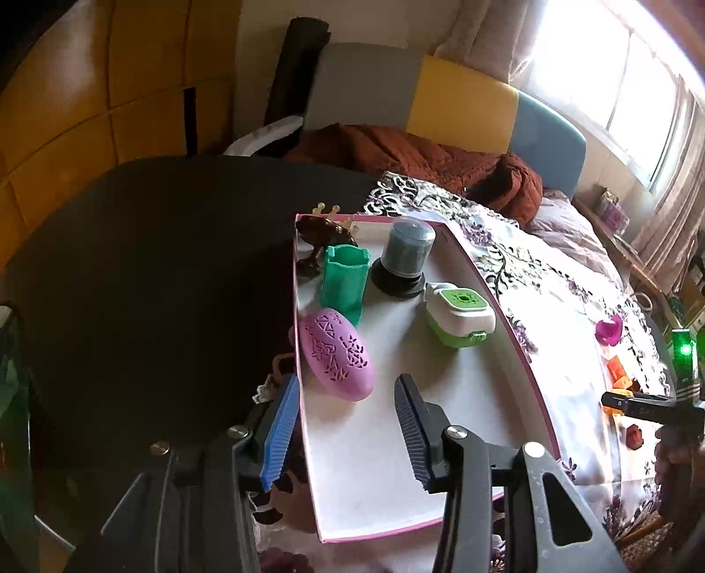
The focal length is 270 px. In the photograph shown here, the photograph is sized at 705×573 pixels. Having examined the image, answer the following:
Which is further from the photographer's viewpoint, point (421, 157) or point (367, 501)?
point (421, 157)

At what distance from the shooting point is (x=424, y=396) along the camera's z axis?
0.640ft

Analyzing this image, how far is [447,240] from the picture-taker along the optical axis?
0.308 metres

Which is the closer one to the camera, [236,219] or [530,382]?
[530,382]

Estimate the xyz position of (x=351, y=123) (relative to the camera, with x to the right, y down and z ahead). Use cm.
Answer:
(1.9, -64.7, 79.2)

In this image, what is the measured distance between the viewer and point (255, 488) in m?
0.059

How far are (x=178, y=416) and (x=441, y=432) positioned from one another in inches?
6.84

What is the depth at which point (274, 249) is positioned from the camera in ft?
0.920

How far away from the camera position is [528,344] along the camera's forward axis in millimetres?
247

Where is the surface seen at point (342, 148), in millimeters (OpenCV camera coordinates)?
(-12, -449, 669)

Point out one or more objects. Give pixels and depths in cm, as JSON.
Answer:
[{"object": "pink-rimmed tray", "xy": [418, 360], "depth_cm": 21.6}, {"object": "purple patterned egg", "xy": [337, 355], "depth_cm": 17.8}]

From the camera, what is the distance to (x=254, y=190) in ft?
1.198

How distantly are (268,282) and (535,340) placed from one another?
295mm

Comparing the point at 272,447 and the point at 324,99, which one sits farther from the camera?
the point at 324,99

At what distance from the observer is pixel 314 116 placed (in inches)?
31.50

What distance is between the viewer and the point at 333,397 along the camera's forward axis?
185mm

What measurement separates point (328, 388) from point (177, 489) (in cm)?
13.0

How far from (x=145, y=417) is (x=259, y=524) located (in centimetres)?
11.2
